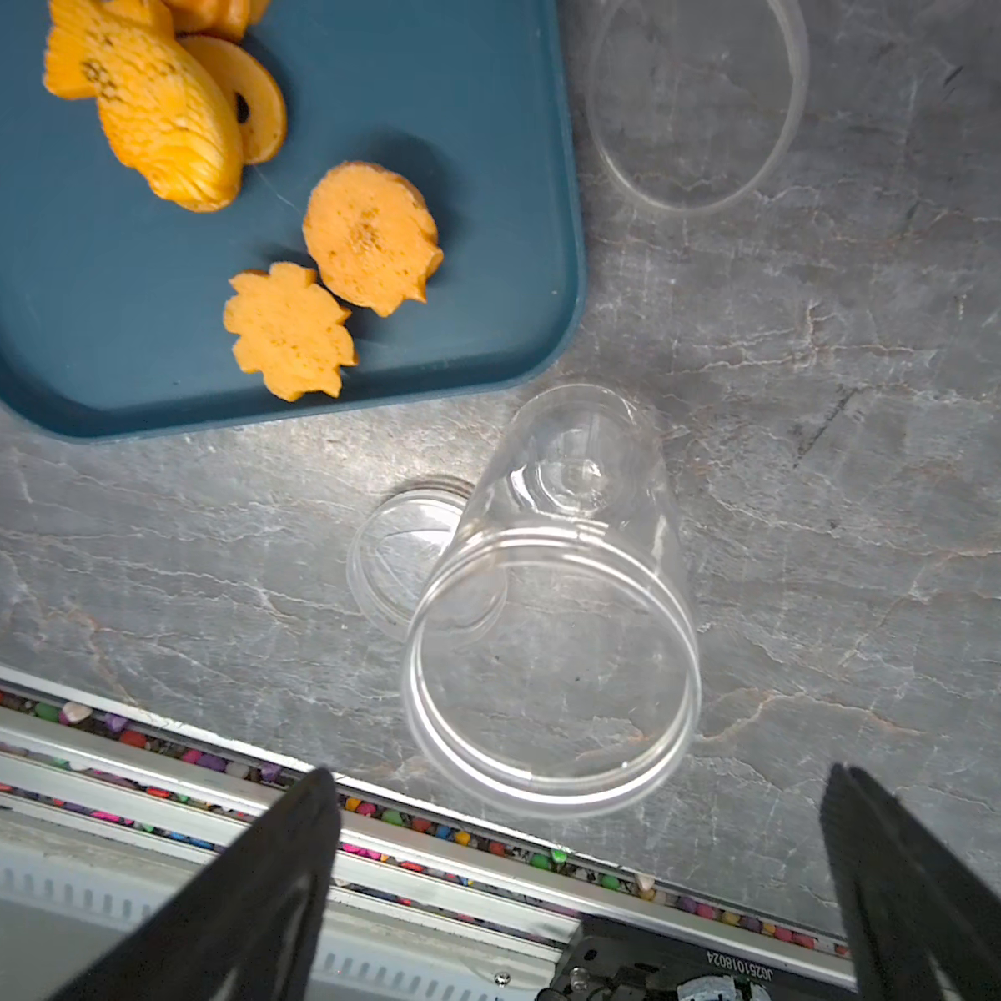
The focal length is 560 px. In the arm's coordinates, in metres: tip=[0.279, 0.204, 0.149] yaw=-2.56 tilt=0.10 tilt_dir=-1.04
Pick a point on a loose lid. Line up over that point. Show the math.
Loose lid: at (389, 547)
Where the gripper would land: (581, 489)
Gap right in the picture ≈ -0.080 m
Gap up in the picture ≈ -0.025 m
Picture right, in the arm's axes = (cos(yaw), sin(yaw)) = (cos(-2.56), sin(-2.56)) = (-0.836, -0.549)
Picture up, in the arm's axes = (-sin(yaw), cos(yaw)) = (0.549, -0.836)
Move = gap right · picture right + gap up · picture up = -0.080 · (-0.836, -0.549) + (-0.025) · (0.549, -0.836) = (0.053, 0.065) m
New position = tip + move = (0.279, 0.204) + (0.053, 0.065) = (0.332, 0.269) m
Length of the move = √(0.053² + 0.065²) = 0.084 m
Lined up already (within 0.02 m)? 0.084 ≥ 0.02, so no
